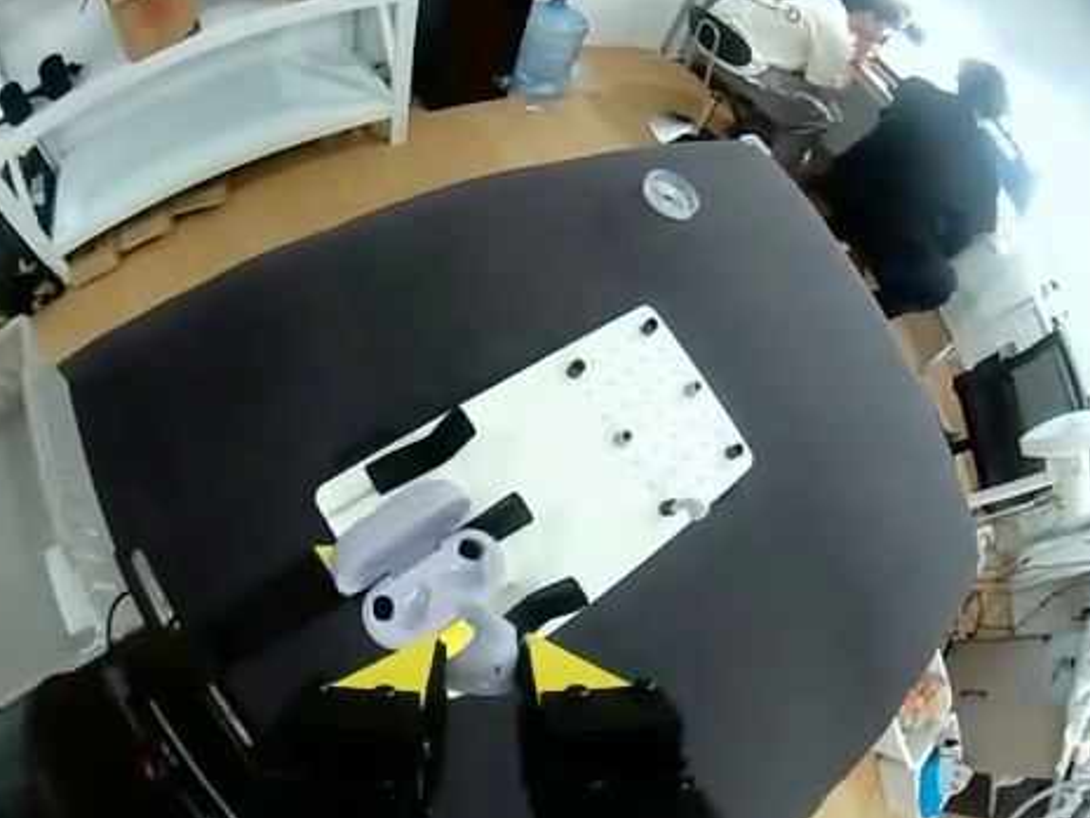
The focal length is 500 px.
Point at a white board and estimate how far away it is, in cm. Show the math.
Location: (543, 445)
Endpoints: (531, 365), (643, 564)
Size in the image = √((643 - 531)² + (564 - 365)²) = 228 px
Physical size ≈ 16.1 cm
Distance = focal length × physical size / size in the image = 500 × 16.1 / 228 = 35.3 cm
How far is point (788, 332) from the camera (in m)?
0.42
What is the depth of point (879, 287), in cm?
132.1
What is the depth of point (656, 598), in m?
0.33
